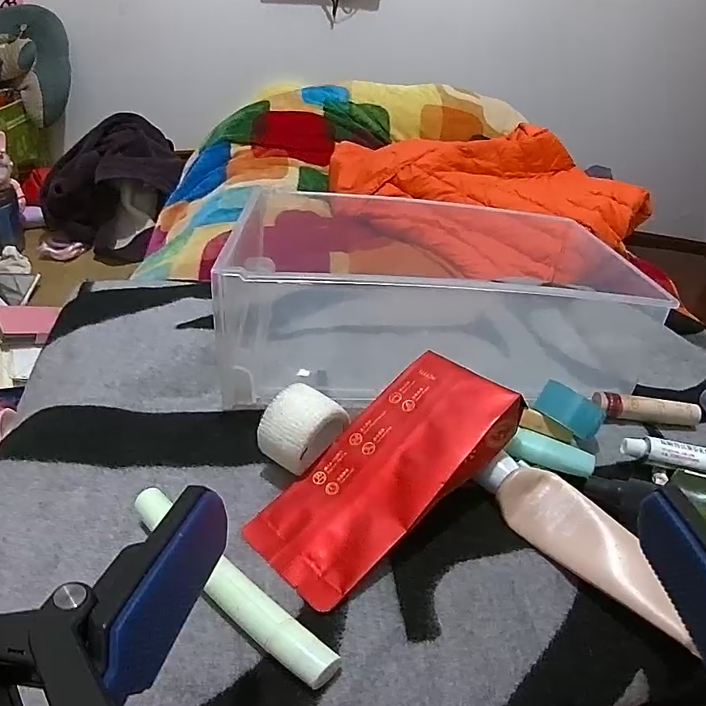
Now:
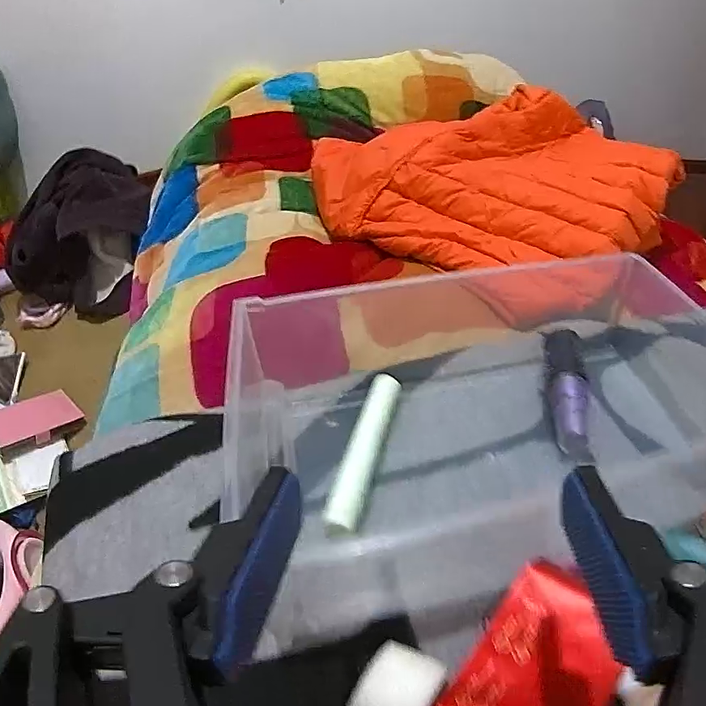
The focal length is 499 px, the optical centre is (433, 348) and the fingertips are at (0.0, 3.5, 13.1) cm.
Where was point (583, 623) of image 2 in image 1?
[462, 389]
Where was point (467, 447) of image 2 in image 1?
[409, 325]
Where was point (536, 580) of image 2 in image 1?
[431, 359]
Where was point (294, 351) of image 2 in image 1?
[290, 248]
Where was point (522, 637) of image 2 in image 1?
[413, 394]
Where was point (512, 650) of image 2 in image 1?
[403, 402]
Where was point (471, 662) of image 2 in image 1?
[368, 413]
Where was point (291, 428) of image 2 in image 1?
[271, 295]
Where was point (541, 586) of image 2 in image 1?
[434, 363]
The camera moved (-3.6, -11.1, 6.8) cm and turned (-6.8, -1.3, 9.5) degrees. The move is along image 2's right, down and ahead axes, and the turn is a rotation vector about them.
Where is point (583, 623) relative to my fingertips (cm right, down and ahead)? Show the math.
Same point in image 1: (462, 389)
Lens distortion: too large to triangulate
Depth by eye ≈ 15.5 cm
Right of the camera ≈ 5.4 cm
Down from the camera ≈ 9.9 cm
Offset = (right, down, depth) − fingertips = (5.4, 9.9, 15.5) − (0.0, 3.5, 13.1) = (5.4, 6.4, 2.4) cm
Would the fingertips close on that exact spot? no
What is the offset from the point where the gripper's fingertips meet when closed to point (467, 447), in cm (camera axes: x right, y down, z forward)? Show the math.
Same point in image 1: (409, 325)
Lens distortion: small
Corrected for the turn = (409, 325) rotated by (6.8, 1.3, -9.5) degrees = (412, 269)
Shift in y = 269 − 447 = -178 px
Pixels from centre = 269 − 348 = -79 px
Depth = (focal length × move down − pixels from centre × move ahead) / shift = (499 × (-11.1) − (-79) × 6.8) / (-178) = (-5538.9 − (-537.2)) / (-178) = -5001.7 / (-178) = 28.1 cm
Right of the camera = (x − centre x) × depth / focal length = (467 − 433) × 28.1 / 499 = 1.9 cm
Down from the camera = (y − centre y) × depth / focal length = (447 − 348) × 28.1 / 499 = 5.6 cm
Offset = (right, down, depth) − fingertips = (1.9, 5.6, 28.1) − (0.0, 3.5, 13.1) = (1.9, 2.1, 15.0) cm
Would the fingertips close on that exact spot? no
